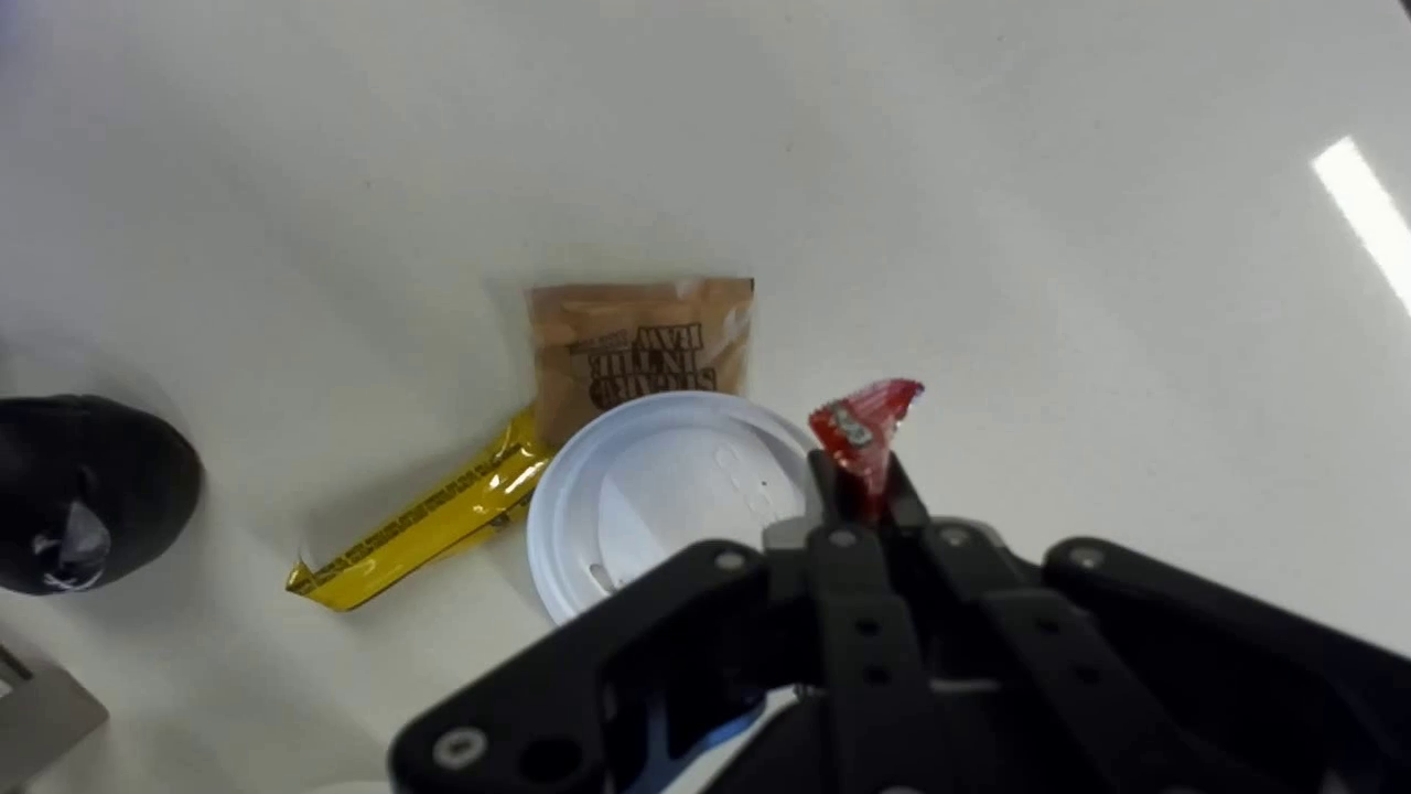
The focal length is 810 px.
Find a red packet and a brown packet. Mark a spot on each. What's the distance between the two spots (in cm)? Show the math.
Red packet: pixel (854, 422), depth ≈ 16.0 cm
Brown packet: pixel (634, 340), depth ≈ 22.0 cm
Difference across the image ≈ 5.4 cm
Depth difference = 22.0 - 16.0 = 6.0 cm
Straight-line distance = √(difference across the image² + depth difference²) = √(5.4² + 6.0²) = 8.1 cm
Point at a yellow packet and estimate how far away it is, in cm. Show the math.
Pixel: (458, 514)
Opposite edges: (318, 601), (548, 446)
Apparent span = √((548 - 318)² + (601 - 446)²) = 277 px
Physical span ≈ 7.8 cm
Depth = focal length × physical span / apparent span = 810 × 7.8 / 277 = 22.8 cm
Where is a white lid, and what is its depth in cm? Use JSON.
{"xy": [684, 470], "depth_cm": 23.3}
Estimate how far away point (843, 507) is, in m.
0.14
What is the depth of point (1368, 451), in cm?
22.7
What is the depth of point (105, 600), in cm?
26.1
